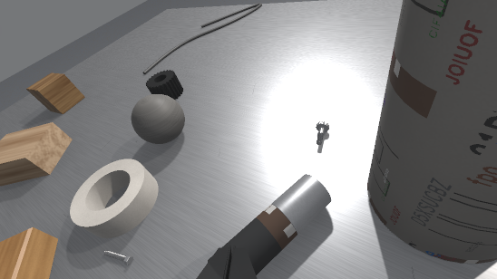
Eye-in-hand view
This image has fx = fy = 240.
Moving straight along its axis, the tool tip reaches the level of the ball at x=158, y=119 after 9.2 cm.
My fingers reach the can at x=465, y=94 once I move 5.9 cm right, 6.3 cm up and 3.6 cm back.
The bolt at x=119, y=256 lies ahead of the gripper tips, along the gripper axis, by 4.4 cm.
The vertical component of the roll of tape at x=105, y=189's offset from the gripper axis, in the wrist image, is 0.2 cm up.
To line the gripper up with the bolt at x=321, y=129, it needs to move 5.7 cm right.
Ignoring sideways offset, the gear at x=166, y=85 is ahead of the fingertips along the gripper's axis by 15.8 cm.
